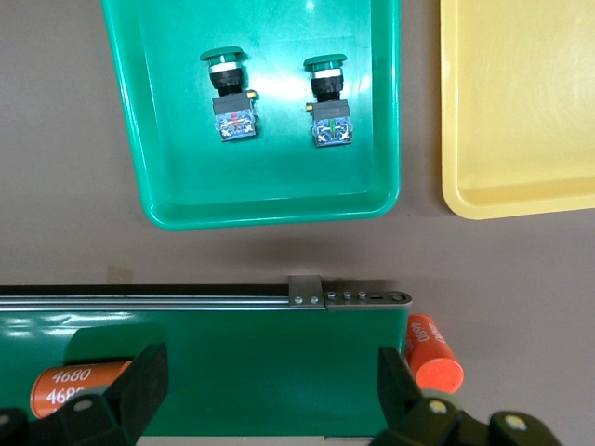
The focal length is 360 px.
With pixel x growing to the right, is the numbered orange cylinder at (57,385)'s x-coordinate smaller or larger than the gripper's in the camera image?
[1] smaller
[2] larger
[1] smaller

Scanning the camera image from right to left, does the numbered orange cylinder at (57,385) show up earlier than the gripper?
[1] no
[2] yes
[1] no

